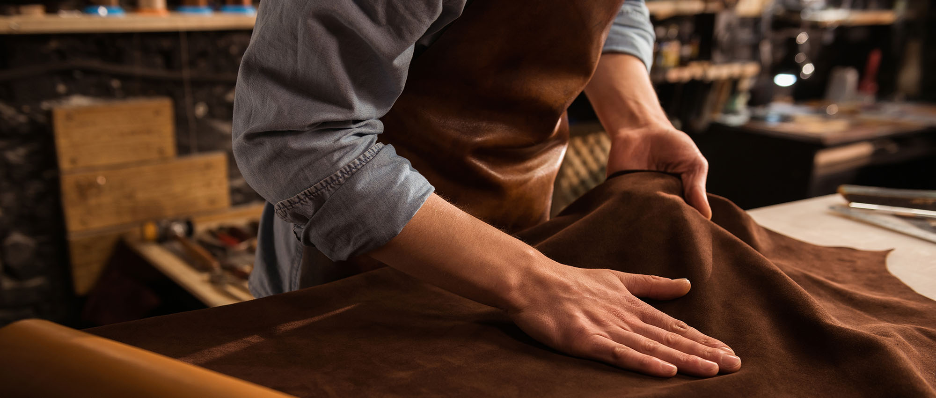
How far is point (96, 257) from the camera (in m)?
2.607
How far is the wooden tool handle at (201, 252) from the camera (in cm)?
244.5
